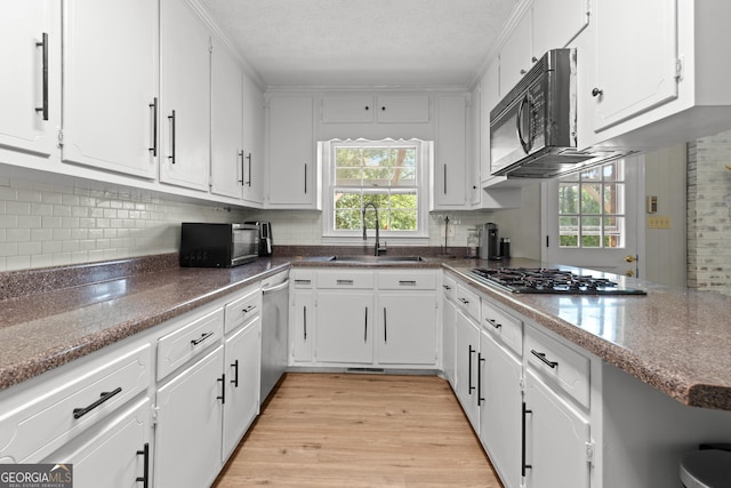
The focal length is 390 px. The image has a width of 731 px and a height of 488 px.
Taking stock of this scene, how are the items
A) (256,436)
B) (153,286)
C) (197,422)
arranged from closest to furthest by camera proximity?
(197,422) < (153,286) < (256,436)

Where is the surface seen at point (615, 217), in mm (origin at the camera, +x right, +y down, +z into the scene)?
(2278, -240, 3561)

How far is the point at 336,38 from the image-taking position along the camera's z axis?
2.70 meters

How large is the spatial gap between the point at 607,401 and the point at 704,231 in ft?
12.1

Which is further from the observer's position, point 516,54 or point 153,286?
point 516,54

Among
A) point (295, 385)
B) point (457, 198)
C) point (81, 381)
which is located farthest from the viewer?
point (457, 198)

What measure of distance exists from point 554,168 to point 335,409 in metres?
2.02

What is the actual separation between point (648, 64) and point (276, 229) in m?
3.12

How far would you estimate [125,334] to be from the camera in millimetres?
1024

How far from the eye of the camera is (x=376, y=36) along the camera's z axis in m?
2.66

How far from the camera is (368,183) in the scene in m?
3.83

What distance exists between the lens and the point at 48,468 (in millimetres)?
798

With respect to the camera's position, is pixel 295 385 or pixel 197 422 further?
pixel 295 385

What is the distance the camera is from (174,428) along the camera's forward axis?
51.5 inches

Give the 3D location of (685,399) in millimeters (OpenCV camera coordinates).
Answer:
(523, 254, 637)

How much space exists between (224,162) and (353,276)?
4.15 ft

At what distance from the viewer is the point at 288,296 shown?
3.08 meters

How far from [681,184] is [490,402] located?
3.21 metres

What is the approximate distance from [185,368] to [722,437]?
155 cm

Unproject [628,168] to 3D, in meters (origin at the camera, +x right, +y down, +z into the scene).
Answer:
(2.40, -0.69, 3.55)

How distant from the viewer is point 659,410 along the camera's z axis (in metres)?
0.90

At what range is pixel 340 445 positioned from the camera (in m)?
2.11

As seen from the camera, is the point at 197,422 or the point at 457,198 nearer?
the point at 197,422
